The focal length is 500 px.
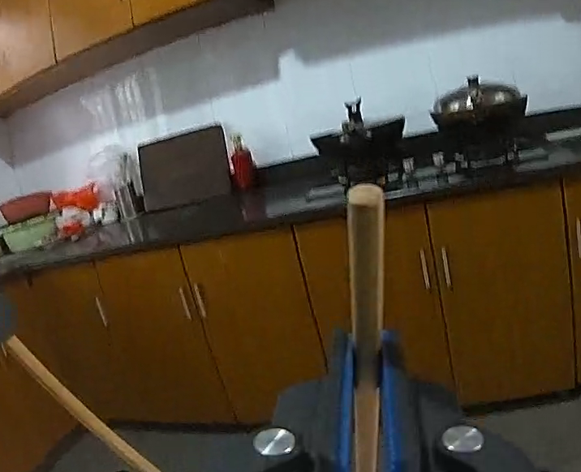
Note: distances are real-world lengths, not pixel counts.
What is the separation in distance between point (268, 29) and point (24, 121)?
4.632ft

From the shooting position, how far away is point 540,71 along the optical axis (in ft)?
5.126

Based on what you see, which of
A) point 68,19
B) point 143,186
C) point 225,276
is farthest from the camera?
point 143,186

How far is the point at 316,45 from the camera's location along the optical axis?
178.5cm

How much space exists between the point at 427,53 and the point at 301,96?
0.499 meters

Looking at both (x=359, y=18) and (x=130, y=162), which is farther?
(x=130, y=162)

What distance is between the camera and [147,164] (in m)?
2.046

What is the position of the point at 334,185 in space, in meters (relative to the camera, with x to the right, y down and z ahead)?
(0.140, -0.161, 1.577)

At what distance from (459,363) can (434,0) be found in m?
1.264

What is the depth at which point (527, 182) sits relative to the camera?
1.178 metres

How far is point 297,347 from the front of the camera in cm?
149.4

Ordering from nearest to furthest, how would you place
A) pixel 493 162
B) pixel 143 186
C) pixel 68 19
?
pixel 493 162 < pixel 68 19 < pixel 143 186

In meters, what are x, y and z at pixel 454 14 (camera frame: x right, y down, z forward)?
(0.574, -0.807, 1.606)

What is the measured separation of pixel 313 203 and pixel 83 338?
104.1 cm

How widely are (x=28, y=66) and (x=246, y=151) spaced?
3.285 ft

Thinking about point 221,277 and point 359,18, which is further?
point 359,18

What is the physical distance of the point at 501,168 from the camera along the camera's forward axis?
4.114 ft

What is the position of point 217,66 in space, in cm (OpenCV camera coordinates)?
(-31.0, -67.5, 192.2)

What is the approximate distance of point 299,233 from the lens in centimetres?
139.3

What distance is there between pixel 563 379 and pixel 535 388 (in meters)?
0.093

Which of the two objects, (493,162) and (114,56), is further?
(114,56)

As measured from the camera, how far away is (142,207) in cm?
211.5

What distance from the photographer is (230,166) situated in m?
1.953
